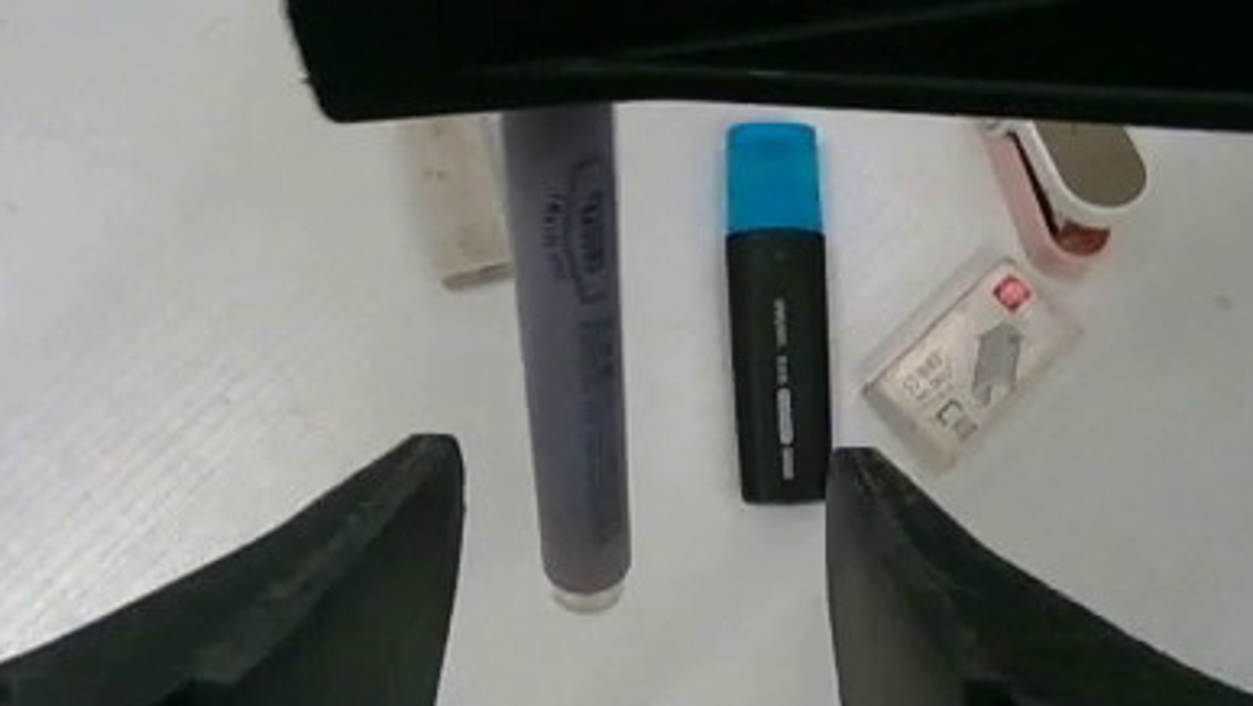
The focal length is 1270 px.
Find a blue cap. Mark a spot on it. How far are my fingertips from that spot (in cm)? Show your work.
Where the fingertips would meet: pixel (635, 469), depth ≈ 14.9 cm
Blue cap: pixel (772, 157), depth ≈ 34.7 cm
Ahead = object depth − fingertip depth = 34.7 − 14.9 = 19.8 cm
Right of the fingertips ≈ 3.0 cm
Down from the fingertips ≈ -6.3 cm
Distance = √(ahead² + right² + down²) = √(19.8² + 3.0² + (-6.3)²) = 21.0 cm
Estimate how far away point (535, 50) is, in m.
0.10
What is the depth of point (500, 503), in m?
0.33
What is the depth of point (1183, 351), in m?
0.36
